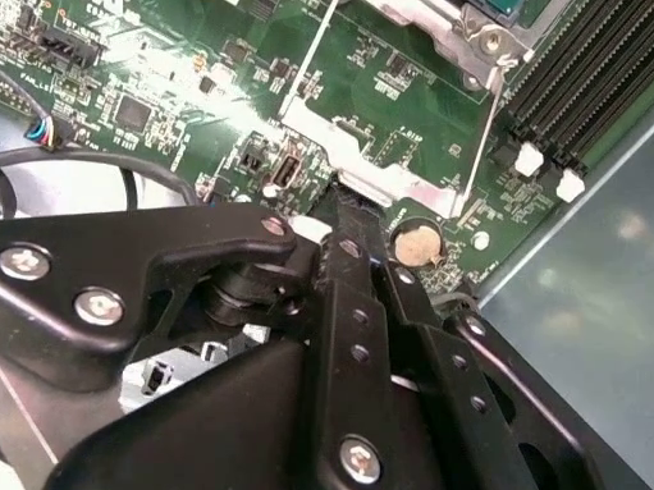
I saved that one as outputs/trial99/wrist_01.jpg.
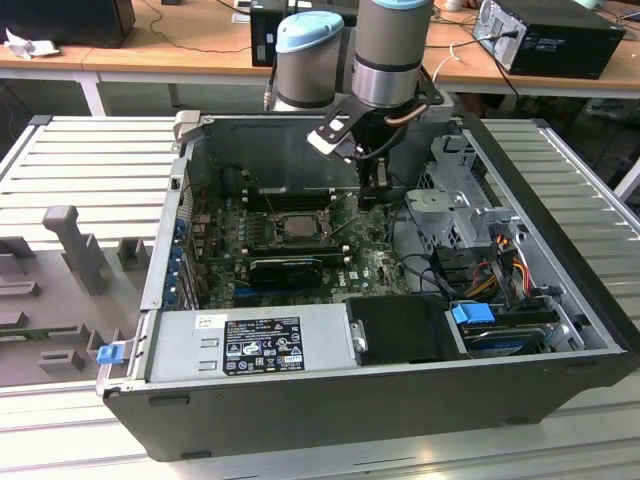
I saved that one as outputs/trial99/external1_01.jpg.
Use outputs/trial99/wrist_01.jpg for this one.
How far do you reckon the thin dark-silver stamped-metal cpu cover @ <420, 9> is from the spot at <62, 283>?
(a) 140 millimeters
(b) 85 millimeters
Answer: (a) 140 millimeters
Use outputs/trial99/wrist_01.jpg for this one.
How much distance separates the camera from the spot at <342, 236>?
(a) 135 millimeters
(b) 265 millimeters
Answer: (a) 135 millimeters
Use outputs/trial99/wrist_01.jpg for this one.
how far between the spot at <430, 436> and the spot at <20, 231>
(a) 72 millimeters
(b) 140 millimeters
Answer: (a) 72 millimeters
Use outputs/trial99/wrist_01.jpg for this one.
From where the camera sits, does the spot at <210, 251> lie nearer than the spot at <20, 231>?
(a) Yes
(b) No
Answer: (b) No
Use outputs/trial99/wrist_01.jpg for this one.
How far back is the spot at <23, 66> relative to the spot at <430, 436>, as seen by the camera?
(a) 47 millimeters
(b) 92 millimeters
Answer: (b) 92 millimeters
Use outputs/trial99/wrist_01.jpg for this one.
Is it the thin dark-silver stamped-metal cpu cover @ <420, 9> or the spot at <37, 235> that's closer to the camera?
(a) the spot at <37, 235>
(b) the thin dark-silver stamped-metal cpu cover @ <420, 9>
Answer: (a) the spot at <37, 235>
